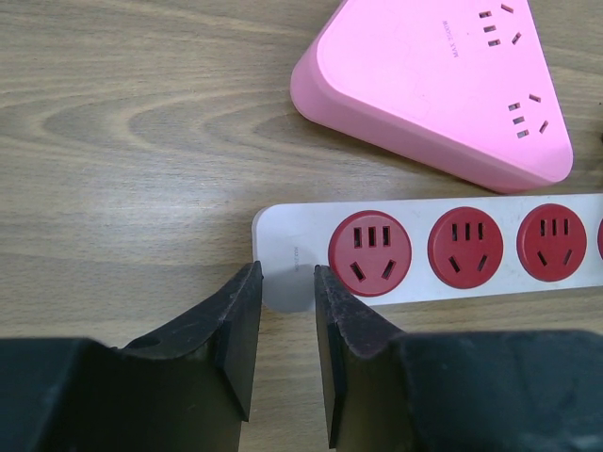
how far is the pink triangular socket block located at (443, 85) away from the gripper tips
[cm]
=> Looks like 9.8 cm.
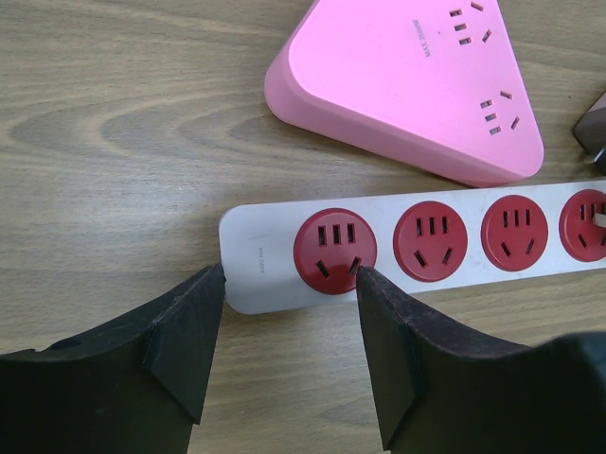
how far is the white power strip located at (254, 248) away from the gripper tips
[cm]
=> Looks like 1.8 cm.
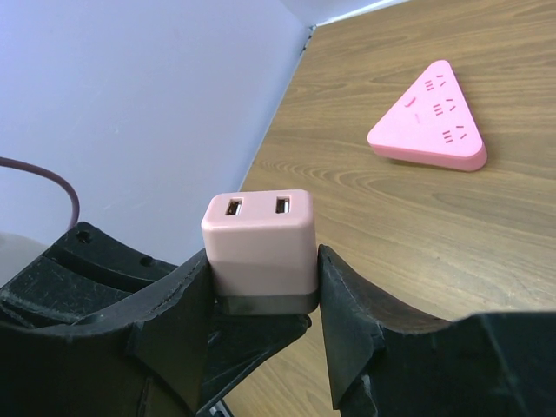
how far is the triangular strip located at (427, 117) away from the gripper tips
[cm]
=> Looks like 32.5 cm.
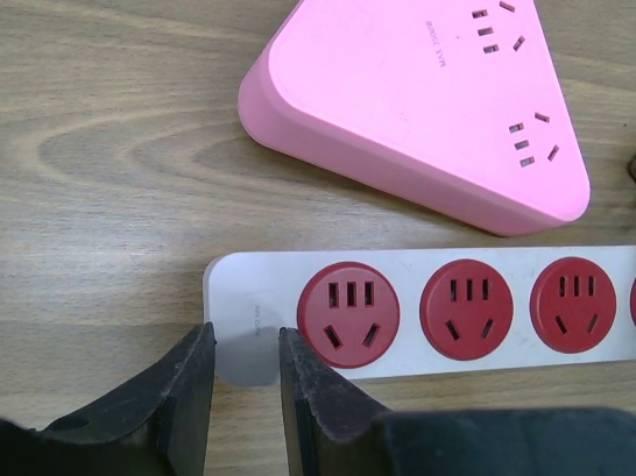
how far is the white power strip located at (543, 349) away from the gripper tips
[cm]
=> Looks like 11.5 cm.
